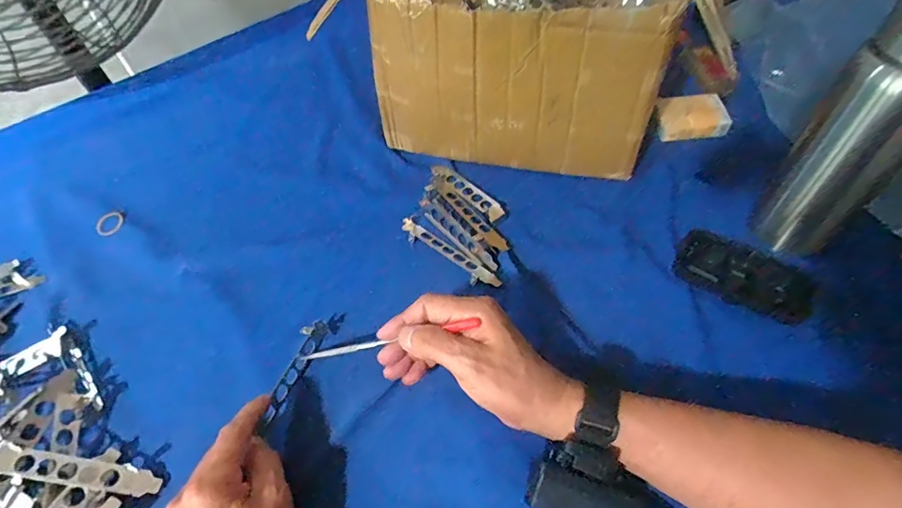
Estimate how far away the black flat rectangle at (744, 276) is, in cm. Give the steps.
Edge pixels: (676, 251), (812, 304)
Real size ~ 13.2 cm
Apparent size = sqrt((812 - 676)**2 + (304 - 251)**2) = 146 px
Focal length ~ 480 px
Distance = focal length * real size / apparent size = 480 * 13.2 / 146 = 43.4 cm
